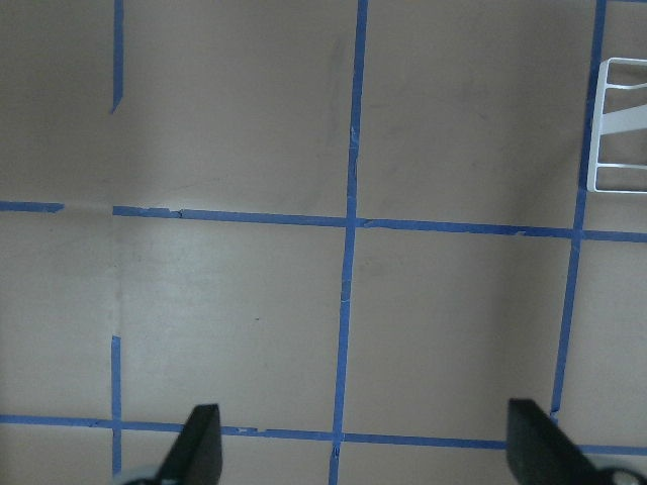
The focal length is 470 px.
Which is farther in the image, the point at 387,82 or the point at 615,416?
the point at 615,416

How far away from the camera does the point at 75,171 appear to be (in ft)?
1.603

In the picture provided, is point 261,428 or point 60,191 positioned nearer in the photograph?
point 60,191

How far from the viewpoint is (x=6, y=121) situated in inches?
19.00

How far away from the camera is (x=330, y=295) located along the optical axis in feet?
1.652

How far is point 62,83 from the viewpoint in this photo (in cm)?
47.7

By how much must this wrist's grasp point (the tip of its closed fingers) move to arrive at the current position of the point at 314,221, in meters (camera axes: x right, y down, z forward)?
(-0.023, -0.079, 0.333)

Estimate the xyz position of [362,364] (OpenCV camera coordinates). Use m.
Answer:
(0.040, 0.133, 0.513)

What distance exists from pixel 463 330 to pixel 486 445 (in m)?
0.135

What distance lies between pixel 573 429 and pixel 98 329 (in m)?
0.535

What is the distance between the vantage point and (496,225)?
1.616ft

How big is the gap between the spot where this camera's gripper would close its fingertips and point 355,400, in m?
0.377

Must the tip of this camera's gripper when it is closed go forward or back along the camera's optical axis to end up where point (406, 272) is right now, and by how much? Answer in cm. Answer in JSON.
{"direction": "forward", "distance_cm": 33.9}

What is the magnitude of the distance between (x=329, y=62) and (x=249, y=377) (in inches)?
13.53

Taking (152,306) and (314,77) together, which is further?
(152,306)

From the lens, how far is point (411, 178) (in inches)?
19.17

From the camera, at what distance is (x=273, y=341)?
510mm

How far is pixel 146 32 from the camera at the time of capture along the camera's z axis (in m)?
0.470

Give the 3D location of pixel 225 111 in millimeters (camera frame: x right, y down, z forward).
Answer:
(-102, -134, 480)

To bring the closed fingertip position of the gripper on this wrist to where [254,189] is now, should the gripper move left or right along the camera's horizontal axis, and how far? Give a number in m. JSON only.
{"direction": "left", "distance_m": 0.086}

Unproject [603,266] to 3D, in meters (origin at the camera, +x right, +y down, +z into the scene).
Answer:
(0.294, 0.025, 0.497)

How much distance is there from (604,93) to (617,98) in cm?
1.9

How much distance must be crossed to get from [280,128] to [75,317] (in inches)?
11.86

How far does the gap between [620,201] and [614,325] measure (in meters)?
0.134

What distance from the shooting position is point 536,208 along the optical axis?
49.0cm
